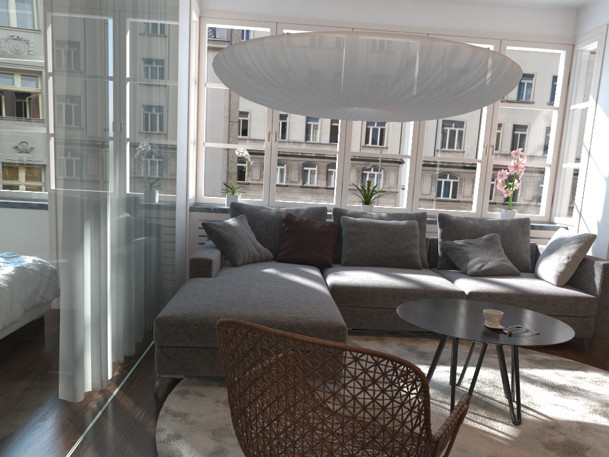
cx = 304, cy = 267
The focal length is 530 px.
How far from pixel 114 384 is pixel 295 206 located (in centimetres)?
280

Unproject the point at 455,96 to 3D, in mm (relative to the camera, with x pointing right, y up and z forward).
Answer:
(637, 723, 2213)

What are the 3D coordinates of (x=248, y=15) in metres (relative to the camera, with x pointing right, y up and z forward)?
(-0.50, 2.25, 4.69)

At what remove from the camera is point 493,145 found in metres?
4.96

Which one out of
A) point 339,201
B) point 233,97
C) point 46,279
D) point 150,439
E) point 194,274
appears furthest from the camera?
point 233,97

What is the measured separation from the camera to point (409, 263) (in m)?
4.24

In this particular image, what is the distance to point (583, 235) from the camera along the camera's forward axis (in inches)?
153

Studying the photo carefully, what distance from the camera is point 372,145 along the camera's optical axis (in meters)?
57.2

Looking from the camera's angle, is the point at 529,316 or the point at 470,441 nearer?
the point at 470,441

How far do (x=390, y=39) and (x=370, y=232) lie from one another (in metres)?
2.47

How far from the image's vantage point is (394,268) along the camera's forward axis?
4212mm

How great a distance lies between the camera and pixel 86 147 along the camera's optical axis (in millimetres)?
2083

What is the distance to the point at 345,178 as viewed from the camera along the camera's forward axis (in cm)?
499

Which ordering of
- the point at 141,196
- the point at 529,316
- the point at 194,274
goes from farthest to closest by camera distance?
1. the point at 194,274
2. the point at 141,196
3. the point at 529,316

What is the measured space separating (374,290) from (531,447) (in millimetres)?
1554

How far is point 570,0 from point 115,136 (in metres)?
4.27

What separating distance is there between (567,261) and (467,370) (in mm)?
1344

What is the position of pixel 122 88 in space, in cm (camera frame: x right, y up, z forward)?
(-87, 86, 252)

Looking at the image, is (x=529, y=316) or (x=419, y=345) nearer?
(x=529, y=316)

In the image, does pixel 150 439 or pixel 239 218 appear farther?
pixel 239 218

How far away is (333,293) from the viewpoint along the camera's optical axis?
3615mm

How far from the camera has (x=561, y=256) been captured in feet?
13.0

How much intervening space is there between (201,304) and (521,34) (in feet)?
13.2
